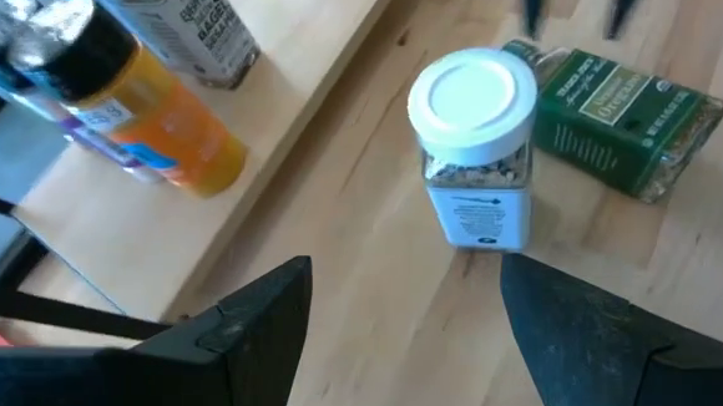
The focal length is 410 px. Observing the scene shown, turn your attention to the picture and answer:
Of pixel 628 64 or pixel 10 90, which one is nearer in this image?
pixel 10 90

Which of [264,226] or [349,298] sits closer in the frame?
[349,298]

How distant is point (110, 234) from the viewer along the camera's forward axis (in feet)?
0.862

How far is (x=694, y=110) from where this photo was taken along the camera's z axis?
175 mm

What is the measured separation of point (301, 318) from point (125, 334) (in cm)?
15.1

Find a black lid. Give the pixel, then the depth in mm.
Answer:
[74,49], 160 mm

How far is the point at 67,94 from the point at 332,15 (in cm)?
18.4

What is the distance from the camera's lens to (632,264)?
194mm

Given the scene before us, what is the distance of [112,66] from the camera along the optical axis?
172 mm

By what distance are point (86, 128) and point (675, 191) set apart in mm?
312

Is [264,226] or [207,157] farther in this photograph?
[264,226]

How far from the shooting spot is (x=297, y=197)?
0.283m

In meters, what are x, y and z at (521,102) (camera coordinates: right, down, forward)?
(0.052, -0.033, 0.131)

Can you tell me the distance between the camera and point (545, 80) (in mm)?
208

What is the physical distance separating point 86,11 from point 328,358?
0.652 ft

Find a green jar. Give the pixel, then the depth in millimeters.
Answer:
[618, 115], 186 millimeters

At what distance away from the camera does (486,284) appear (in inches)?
8.39

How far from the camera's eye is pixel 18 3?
0.191 m

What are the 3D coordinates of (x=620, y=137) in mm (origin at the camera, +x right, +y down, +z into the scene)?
(119, -30, 183)
